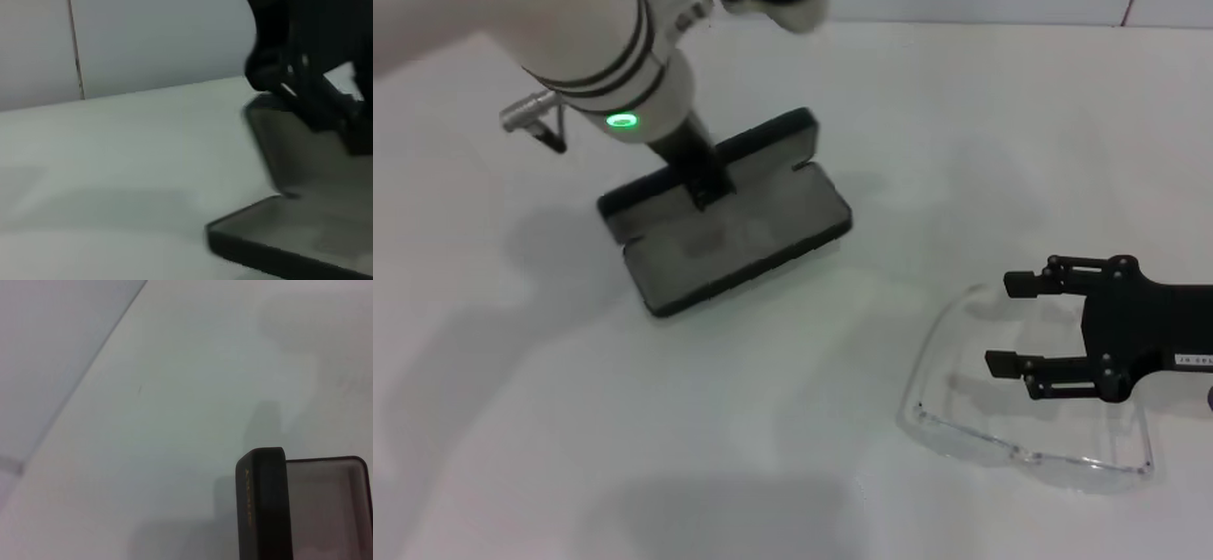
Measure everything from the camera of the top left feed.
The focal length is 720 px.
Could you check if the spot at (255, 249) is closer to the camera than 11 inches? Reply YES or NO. NO
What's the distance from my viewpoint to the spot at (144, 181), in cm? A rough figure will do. 60 centimetres
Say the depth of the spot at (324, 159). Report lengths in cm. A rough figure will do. 44 centimetres
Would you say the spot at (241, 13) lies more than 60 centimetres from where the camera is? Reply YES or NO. YES
